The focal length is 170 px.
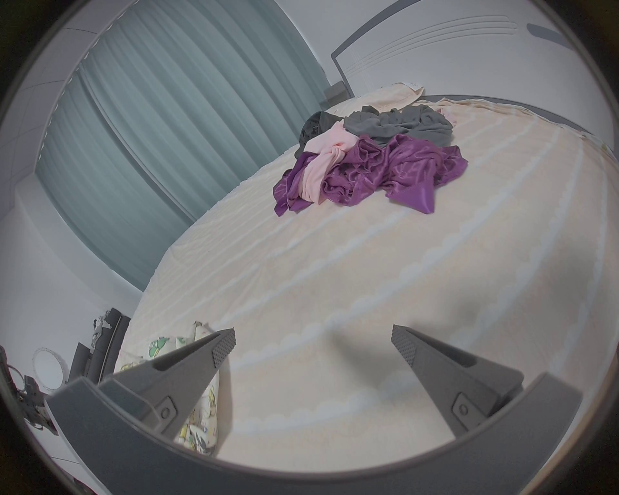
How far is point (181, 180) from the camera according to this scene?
1198 mm

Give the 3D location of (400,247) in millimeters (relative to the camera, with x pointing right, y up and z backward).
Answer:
(101, 0, -171)

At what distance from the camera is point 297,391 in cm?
12.4

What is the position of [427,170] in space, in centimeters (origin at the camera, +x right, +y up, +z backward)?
(14.9, 9.7, -17.2)

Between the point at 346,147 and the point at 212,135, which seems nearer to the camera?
the point at 346,147

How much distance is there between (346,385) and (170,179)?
1.793 meters

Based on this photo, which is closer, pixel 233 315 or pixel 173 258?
pixel 233 315

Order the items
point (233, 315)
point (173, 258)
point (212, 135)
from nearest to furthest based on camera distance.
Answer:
point (233, 315)
point (173, 258)
point (212, 135)

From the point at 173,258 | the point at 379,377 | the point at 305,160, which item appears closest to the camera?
the point at 379,377

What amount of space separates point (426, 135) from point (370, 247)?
9.83 inches

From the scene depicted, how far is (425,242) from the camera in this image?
0.519ft

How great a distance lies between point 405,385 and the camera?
9.0 centimetres

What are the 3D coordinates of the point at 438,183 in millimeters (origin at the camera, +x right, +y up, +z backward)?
(182, 90, -189)

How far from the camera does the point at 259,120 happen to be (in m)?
1.114

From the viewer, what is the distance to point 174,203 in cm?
128.4

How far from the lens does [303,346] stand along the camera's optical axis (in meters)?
0.154

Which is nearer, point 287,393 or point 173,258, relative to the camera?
point 287,393

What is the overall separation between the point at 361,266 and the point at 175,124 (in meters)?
1.696

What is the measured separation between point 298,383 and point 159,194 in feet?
6.056

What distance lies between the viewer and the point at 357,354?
0.411ft

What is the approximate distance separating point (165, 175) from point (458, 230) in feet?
6.065

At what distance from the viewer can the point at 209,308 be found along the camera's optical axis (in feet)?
0.916

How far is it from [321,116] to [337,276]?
49.2 cm
